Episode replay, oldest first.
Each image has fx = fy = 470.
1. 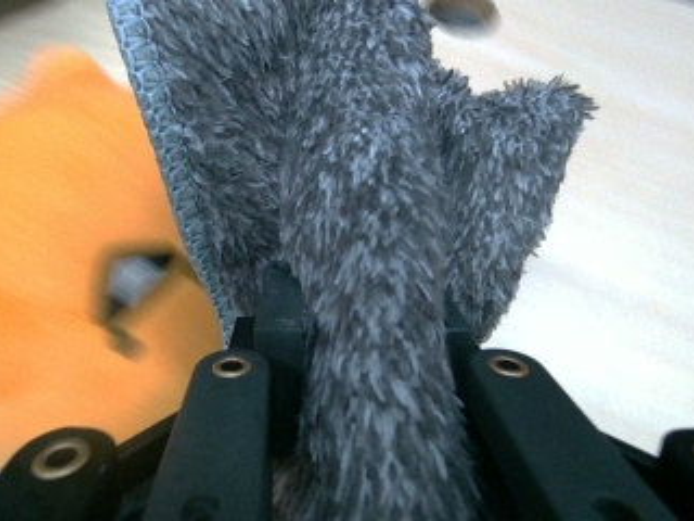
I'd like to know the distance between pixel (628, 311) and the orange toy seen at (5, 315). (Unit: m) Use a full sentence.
Between pixel (628, 311) and the orange toy seen at (5, 315), the distance is 0.257 meters.
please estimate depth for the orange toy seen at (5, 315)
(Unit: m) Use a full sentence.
The orange toy seen at (5, 315) is at a depth of 0.119 meters.
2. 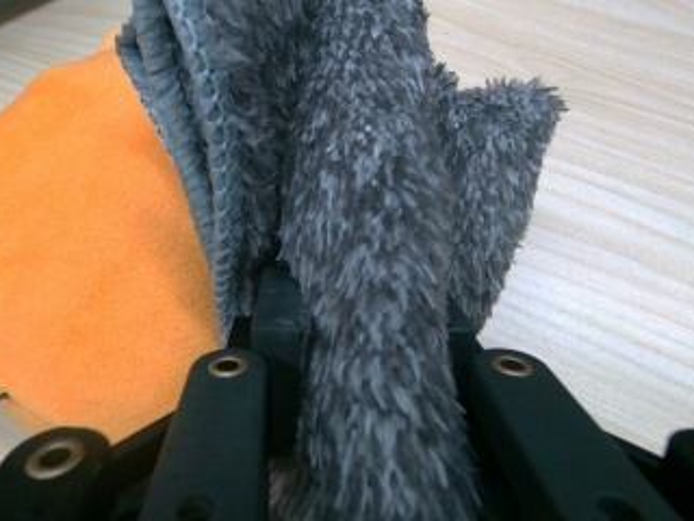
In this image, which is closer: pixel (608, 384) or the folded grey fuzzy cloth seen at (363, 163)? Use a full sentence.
Comparing pixel (608, 384) with the folded grey fuzzy cloth seen at (363, 163), the nearer to the camera is the folded grey fuzzy cloth seen at (363, 163).
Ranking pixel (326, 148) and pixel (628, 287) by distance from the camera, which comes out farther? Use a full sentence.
Out of pixel (326, 148) and pixel (628, 287), the one further from the camera is pixel (628, 287).
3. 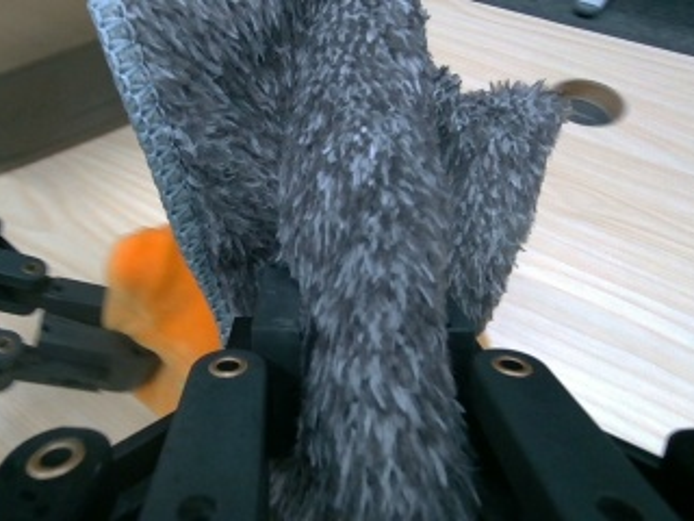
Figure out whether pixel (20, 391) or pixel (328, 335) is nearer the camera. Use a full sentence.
When pixel (328, 335) and pixel (20, 391) are compared by distance to the camera, the closer is pixel (328, 335).
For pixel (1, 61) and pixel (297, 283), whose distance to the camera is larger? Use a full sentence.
Of pixel (1, 61) and pixel (297, 283), the one with the larger depth is pixel (1, 61).
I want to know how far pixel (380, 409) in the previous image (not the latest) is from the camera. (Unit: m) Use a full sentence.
Pixel (380, 409) in the previous image (not the latest) has a depth from the camera of 0.063 meters.
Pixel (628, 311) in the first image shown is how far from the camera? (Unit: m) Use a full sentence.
The scene depth at pixel (628, 311) in the first image shown is 0.239 meters.
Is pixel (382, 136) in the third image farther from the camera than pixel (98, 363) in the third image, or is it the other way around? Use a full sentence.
As for pixel (382, 136) in the third image and pixel (98, 363) in the third image, the farther away is pixel (98, 363) in the third image.
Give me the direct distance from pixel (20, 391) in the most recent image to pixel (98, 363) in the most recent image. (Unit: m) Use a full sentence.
The segment joining pixel (20, 391) in the most recent image and pixel (98, 363) in the most recent image has a length of 0.135 meters.
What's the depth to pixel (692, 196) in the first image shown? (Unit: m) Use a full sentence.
The z-distance from the camera to pixel (692, 196) in the first image shown is 0.275 meters.
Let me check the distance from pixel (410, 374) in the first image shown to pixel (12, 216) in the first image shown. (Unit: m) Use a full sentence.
The distance of pixel (410, 374) in the first image shown from pixel (12, 216) in the first image shown is about 0.126 meters.
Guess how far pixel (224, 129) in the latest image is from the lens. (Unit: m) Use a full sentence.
The distance from the camera to pixel (224, 129) in the latest image comes out to 0.092 meters.
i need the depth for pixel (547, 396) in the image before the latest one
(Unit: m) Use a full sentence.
Pixel (547, 396) in the image before the latest one appears at a camera distance of 0.068 meters.
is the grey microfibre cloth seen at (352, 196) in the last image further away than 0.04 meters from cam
Yes
